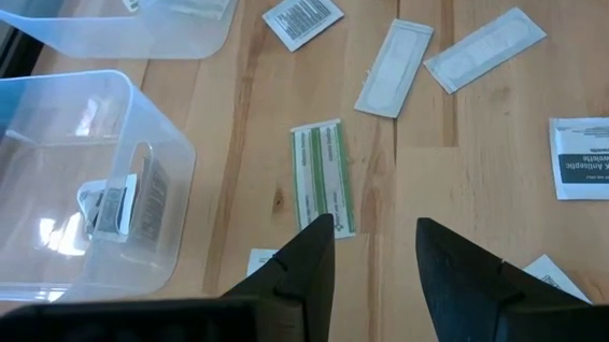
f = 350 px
Measured from the gripper's fingertips, the farther of the narrow greenish-white strip packet at 319,151 and the white strip packet at 493,44 is the white strip packet.
In the frame, the green strip at 338,126 relative to the white strip packet at 493,44 is on the left.
Along the image's vertical axis, the white strip packet at 493,44 is displaced from the green strip at 338,126 in this direction: up.
